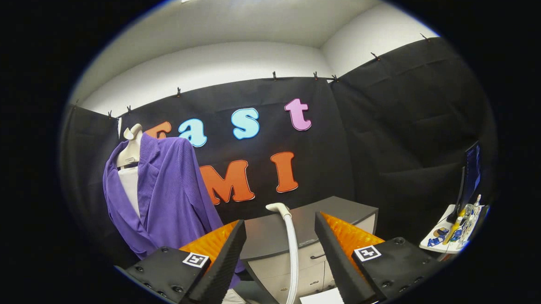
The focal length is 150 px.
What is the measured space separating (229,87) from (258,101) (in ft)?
1.02

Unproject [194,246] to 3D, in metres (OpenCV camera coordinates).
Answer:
(-0.060, 0.080, 0.082)

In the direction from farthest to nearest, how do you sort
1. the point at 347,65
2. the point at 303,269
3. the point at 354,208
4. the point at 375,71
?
the point at 347,65, the point at 375,71, the point at 354,208, the point at 303,269

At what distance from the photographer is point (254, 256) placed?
34.8cm

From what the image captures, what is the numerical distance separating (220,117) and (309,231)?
1064mm

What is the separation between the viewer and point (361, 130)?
1.15 meters

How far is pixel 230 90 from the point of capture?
47.25 inches

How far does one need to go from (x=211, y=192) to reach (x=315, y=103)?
1.25 meters

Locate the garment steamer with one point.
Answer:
[293, 247]

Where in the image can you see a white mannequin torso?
(129, 172)

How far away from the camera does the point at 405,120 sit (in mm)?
756

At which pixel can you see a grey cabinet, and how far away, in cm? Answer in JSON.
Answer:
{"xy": [303, 227], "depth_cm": 50.0}

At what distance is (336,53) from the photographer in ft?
4.55

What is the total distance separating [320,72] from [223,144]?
143.1 centimetres

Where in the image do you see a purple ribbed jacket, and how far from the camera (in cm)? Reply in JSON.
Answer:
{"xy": [169, 195], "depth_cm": 34.5}

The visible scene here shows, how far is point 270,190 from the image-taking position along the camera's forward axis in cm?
111.6

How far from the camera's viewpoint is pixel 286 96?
1.28 m

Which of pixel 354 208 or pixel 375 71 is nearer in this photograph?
pixel 354 208

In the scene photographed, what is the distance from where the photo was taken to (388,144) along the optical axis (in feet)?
3.05

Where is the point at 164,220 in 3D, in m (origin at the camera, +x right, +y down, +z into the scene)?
(-0.312, 0.219, 0.314)

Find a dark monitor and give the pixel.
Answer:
(470, 172)

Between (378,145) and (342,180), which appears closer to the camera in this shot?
(378,145)
